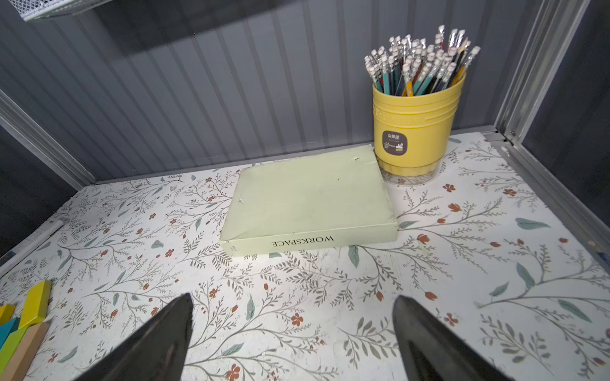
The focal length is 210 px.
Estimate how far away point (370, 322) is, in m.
0.251
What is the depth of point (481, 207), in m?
0.316
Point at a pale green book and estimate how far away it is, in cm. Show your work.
Location: (306, 203)
Endpoints: (227, 212), (386, 192)
Size in pixels = √((386 − 227)² + (212 − 192)²) = 160 px
Physical size ≈ 26.9 cm
Depth = focal length × physical size ÷ size in pixels = 210 × 26.9 ÷ 160 = 35.3 cm
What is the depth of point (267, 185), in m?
0.407
